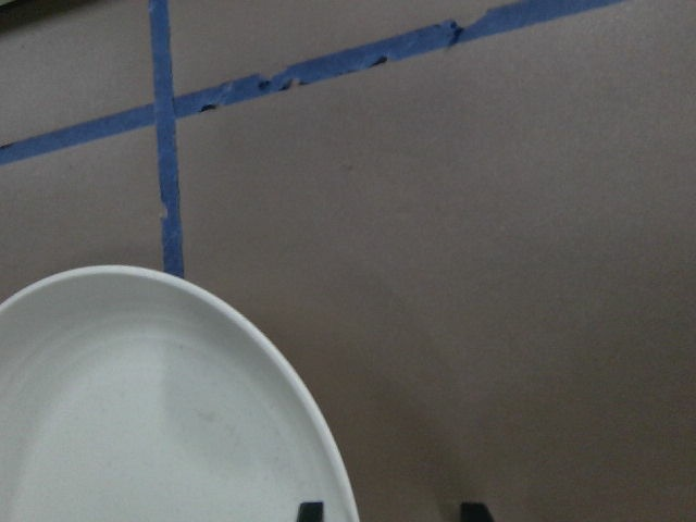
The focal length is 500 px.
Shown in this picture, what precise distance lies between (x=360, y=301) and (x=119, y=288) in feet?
0.307

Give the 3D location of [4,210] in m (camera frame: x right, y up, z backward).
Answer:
(-0.166, 0.024, -0.241)

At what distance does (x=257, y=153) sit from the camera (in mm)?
204

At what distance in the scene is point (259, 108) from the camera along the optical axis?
20.6 centimetres

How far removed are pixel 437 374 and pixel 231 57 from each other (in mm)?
154

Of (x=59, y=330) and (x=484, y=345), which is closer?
(x=484, y=345)

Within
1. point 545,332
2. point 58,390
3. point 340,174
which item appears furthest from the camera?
point 58,390

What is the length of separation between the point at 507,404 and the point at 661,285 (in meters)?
0.061

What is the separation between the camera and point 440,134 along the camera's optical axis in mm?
183

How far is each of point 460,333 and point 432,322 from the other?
0.41 inches

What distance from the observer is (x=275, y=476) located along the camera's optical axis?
7.21 inches

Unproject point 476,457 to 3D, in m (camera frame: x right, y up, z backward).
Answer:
(0.043, -0.066, -0.169)

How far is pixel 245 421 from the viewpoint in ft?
0.621

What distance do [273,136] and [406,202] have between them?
62 mm

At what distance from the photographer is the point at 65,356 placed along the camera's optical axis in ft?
0.702

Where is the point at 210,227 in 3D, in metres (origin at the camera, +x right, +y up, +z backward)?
(-0.057, 0.013, -0.207)

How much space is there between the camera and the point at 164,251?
21.3cm

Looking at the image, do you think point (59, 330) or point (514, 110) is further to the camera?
point (59, 330)

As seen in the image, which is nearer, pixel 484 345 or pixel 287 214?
pixel 484 345

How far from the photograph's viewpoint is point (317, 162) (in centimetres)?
19.6

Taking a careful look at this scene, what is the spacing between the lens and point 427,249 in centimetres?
18.0

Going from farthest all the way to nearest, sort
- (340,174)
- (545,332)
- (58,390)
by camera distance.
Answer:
(58,390) > (340,174) > (545,332)

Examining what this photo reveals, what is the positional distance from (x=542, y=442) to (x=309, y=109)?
5.78 inches
